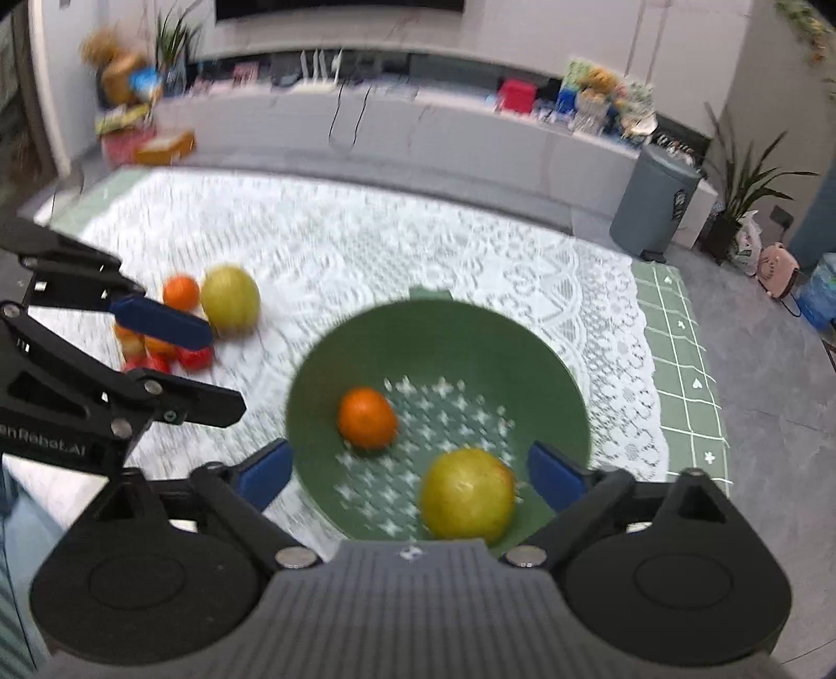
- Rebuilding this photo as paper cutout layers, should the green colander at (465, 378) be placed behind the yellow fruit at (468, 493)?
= yes
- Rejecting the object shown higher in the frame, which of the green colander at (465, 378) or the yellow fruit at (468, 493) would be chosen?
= the yellow fruit
